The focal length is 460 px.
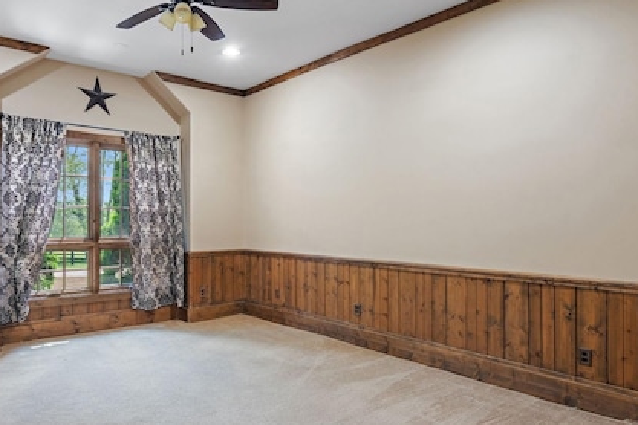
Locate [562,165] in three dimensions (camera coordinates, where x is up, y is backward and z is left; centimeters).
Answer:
(33, -357, -175)

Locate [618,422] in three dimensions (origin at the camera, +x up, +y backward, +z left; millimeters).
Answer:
(-1375, -3150, -1935)

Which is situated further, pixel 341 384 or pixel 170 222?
pixel 170 222

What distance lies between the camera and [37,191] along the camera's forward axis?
4833 millimetres

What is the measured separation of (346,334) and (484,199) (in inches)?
80.3

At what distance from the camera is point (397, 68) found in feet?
15.3

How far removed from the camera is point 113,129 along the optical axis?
5.51 meters

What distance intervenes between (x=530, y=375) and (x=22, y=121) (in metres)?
5.38

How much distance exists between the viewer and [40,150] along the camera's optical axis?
4873 millimetres

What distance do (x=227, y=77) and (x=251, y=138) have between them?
2.90ft

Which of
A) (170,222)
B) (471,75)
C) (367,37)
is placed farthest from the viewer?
(170,222)

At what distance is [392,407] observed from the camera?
3.27 metres

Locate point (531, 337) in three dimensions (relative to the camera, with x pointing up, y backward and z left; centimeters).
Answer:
(-96, -367, -161)

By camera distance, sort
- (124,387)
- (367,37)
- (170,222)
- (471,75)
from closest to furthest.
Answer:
1. (124,387)
2. (471,75)
3. (367,37)
4. (170,222)

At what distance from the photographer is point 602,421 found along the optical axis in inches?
125

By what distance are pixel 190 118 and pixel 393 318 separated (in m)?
3.60

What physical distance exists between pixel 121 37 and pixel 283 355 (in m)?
3.52

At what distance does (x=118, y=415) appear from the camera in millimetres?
2973

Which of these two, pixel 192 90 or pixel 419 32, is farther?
pixel 192 90

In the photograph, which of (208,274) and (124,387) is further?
(208,274)

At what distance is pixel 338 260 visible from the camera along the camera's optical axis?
518 cm

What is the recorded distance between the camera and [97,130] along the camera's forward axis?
540 cm

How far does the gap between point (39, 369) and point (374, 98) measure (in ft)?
13.4
